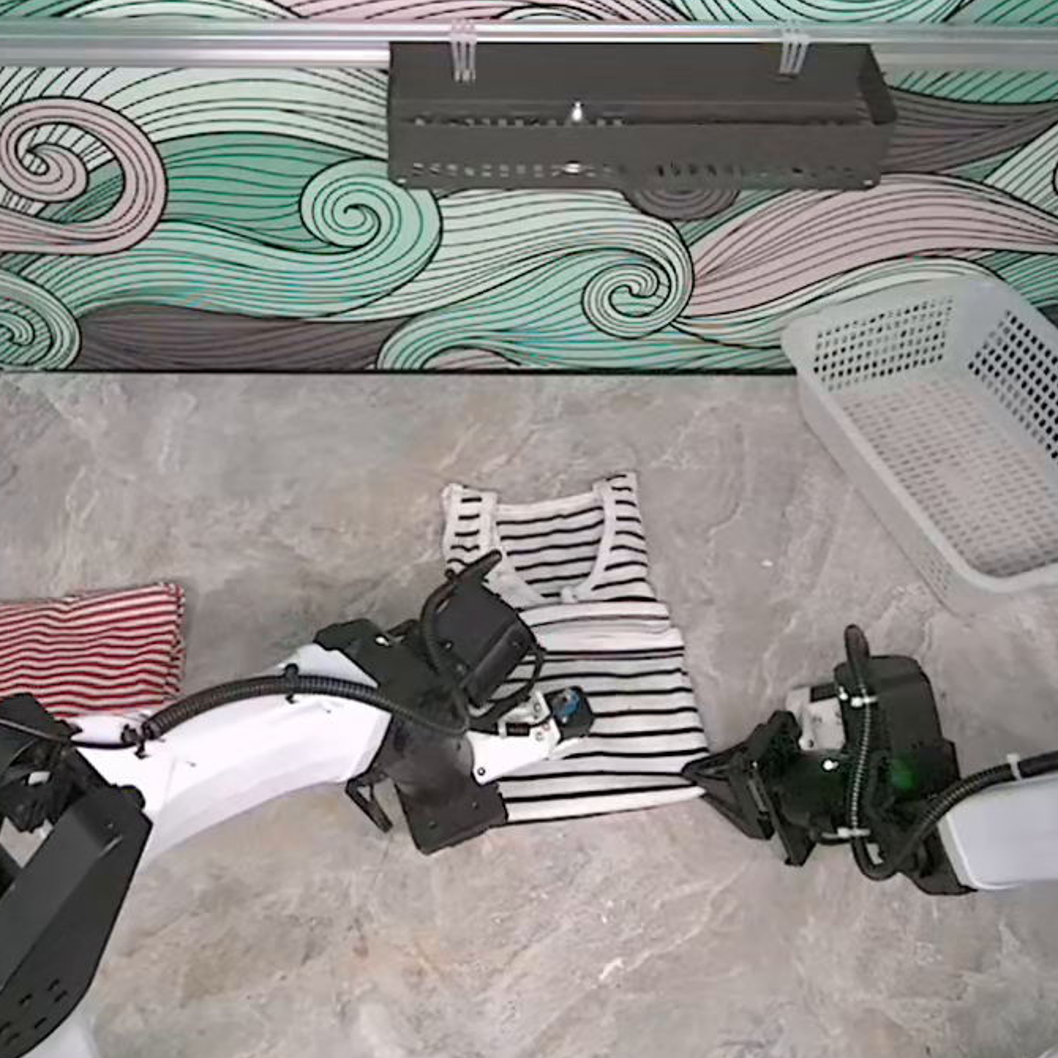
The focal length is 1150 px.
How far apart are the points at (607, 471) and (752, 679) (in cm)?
25.7
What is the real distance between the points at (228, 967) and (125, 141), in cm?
72.1
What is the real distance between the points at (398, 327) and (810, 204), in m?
0.436
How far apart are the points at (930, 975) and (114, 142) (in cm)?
97.8
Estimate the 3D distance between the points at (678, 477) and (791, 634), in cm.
20.4
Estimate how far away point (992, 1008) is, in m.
0.824
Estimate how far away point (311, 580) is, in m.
1.069
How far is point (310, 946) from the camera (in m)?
0.858
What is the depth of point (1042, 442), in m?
1.142
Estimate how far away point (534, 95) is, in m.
0.965
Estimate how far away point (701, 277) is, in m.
1.191
